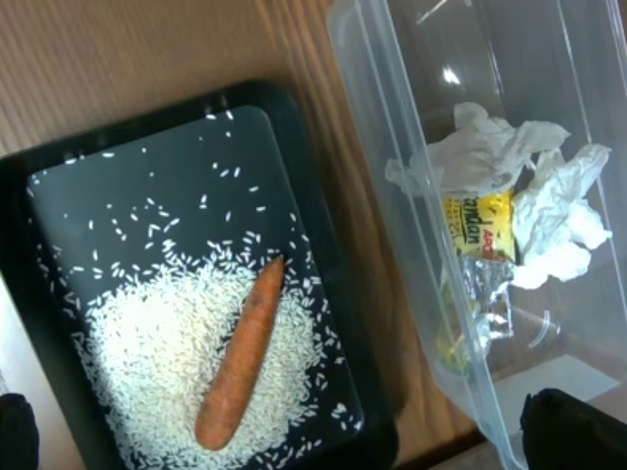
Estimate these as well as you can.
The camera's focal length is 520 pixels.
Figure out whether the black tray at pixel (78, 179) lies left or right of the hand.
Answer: left
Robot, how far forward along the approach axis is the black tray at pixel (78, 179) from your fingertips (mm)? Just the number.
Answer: 232
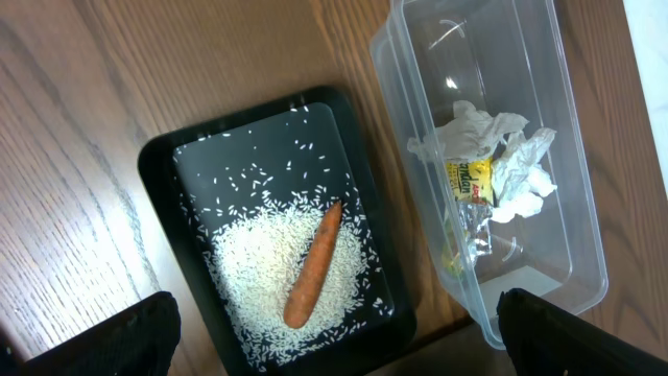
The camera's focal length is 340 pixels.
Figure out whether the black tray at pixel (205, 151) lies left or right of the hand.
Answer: left
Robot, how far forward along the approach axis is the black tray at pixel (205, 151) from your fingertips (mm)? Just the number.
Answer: 231
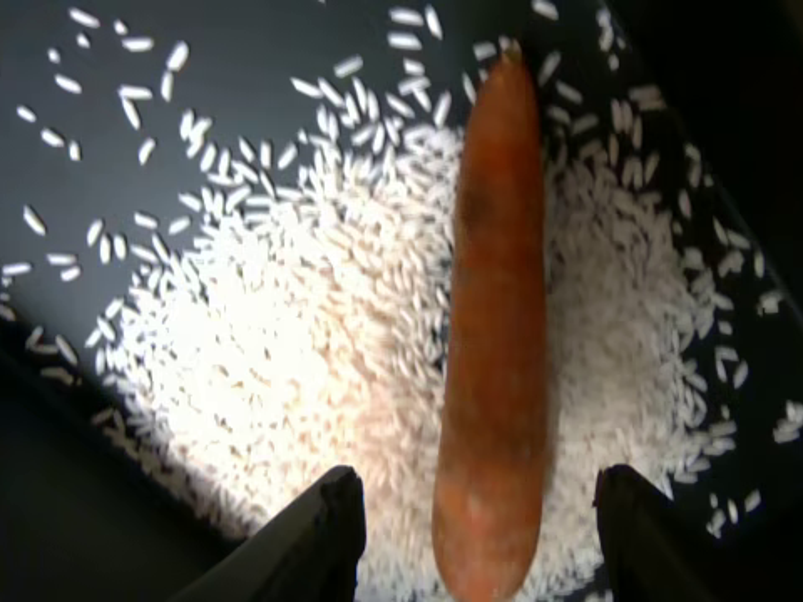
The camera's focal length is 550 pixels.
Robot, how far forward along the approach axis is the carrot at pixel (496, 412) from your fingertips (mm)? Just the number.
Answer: 24
